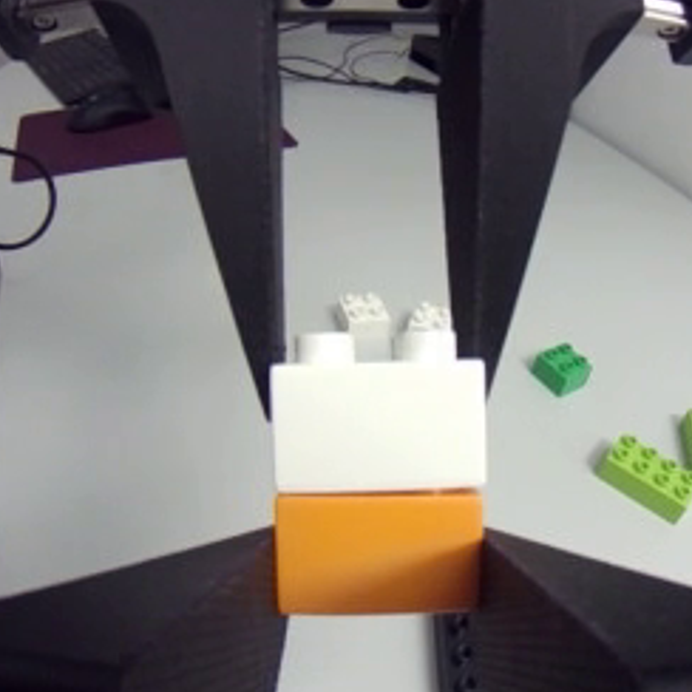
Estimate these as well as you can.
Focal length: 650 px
Prompt: How far into the scene is the orange brick at (372,548), counting from the camera, in meters?
Response: roughly 0.09 meters

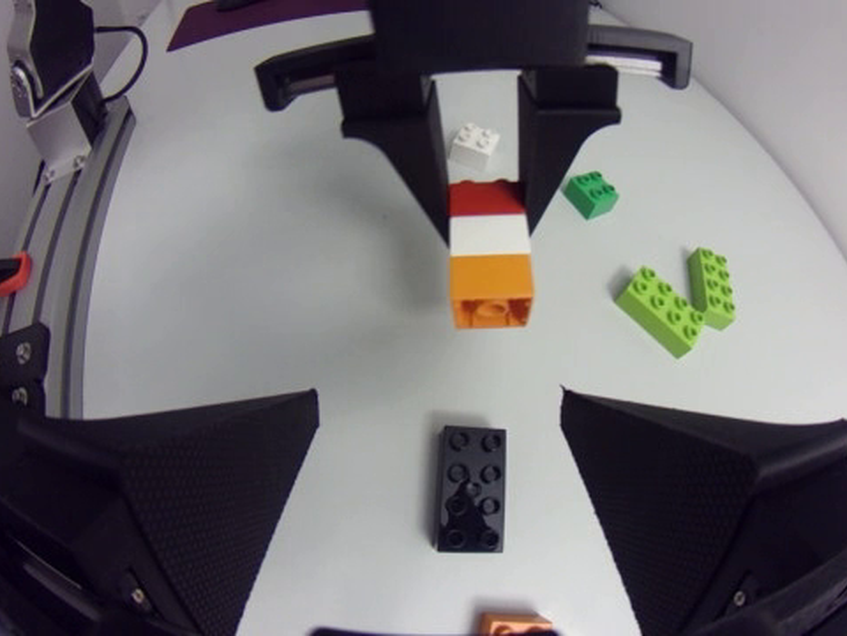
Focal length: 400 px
Prompt: How far into the scene is the orange brick at (489,280), counting from the camera, in meters?
Response: roughly 0.15 meters

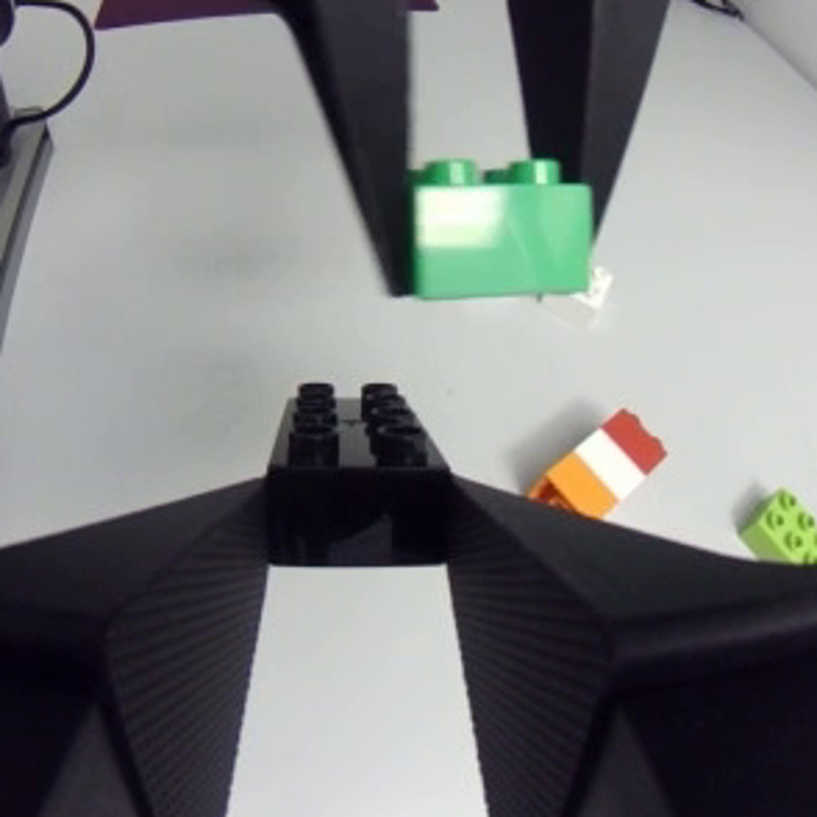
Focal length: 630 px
Prompt: How far into the scene is the green brick at (498,223), counting from the camera, in meters?
Response: roughly 0.10 meters

